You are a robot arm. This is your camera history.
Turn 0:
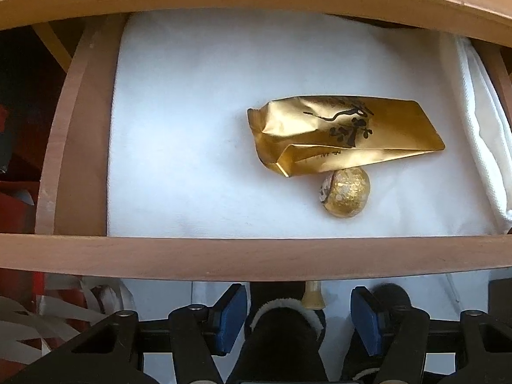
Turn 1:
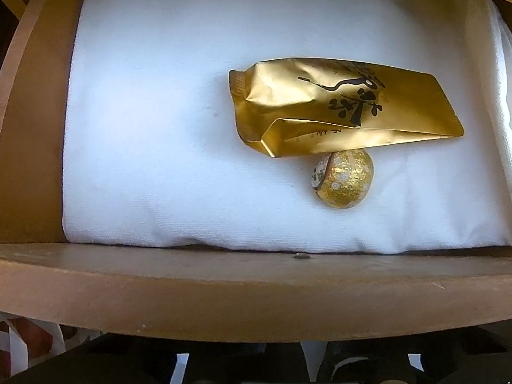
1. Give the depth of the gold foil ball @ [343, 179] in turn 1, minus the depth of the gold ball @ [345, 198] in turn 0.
-4.3 centimeters
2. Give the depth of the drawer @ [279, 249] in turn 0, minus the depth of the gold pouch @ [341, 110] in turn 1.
-5.1 centimeters
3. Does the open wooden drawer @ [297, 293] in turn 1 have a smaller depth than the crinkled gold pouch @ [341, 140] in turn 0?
yes
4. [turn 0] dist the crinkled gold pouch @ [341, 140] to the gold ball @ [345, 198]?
3.8 centimeters
